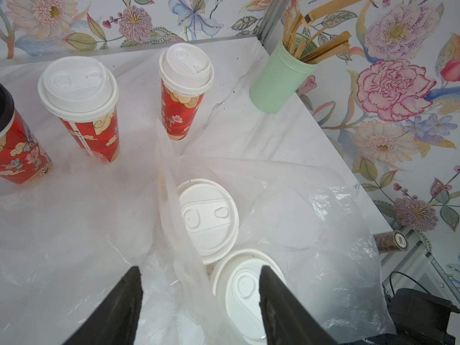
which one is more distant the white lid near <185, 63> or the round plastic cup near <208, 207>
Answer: The white lid.
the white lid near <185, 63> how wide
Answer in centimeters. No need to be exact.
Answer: 9 centimeters.
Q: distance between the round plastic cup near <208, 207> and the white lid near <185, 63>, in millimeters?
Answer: 205 millimeters.
